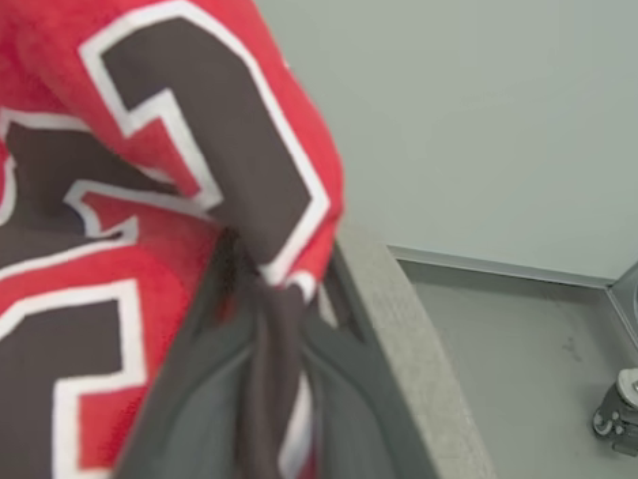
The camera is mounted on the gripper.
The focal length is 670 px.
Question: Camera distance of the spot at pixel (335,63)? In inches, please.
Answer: 22.3 in

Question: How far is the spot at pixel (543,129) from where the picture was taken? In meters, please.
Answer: 0.677 m

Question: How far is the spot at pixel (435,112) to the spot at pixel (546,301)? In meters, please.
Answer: 0.291 m

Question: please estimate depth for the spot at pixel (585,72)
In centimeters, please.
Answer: 62.1 cm

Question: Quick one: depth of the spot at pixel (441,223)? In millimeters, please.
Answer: 779 mm

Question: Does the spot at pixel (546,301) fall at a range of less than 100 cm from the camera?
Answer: yes

